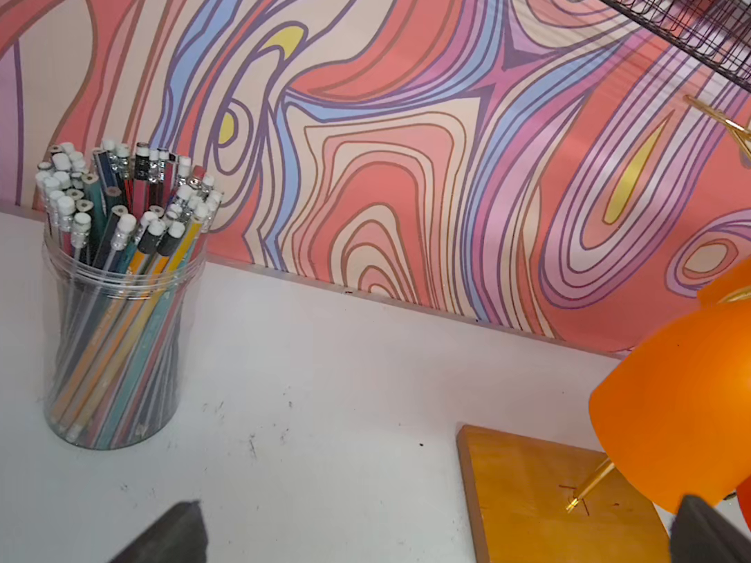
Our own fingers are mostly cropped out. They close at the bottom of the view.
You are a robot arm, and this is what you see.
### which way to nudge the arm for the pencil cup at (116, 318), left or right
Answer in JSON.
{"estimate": "left"}

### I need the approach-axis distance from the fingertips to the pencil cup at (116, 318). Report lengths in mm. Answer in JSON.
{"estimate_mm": 170}

